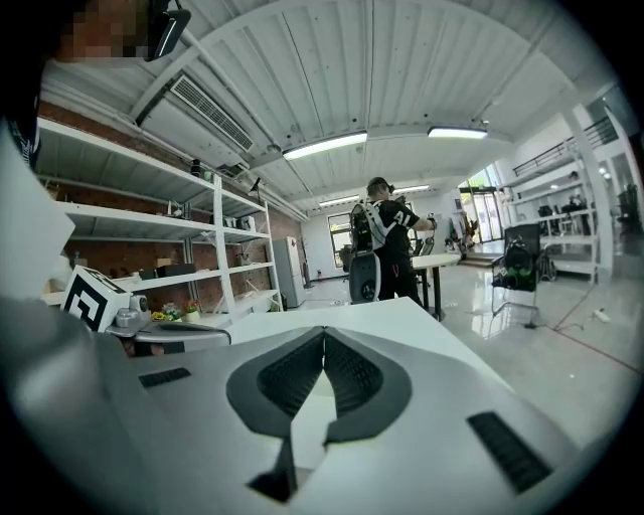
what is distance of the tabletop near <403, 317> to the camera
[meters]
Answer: 0.449 m, roughly.
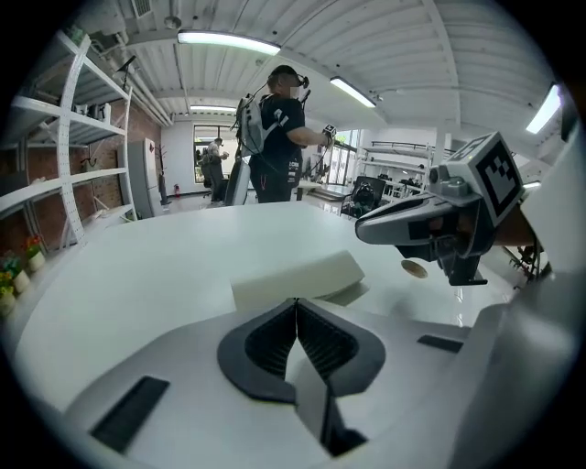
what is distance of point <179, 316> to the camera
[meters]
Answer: 0.119 m, roughly.
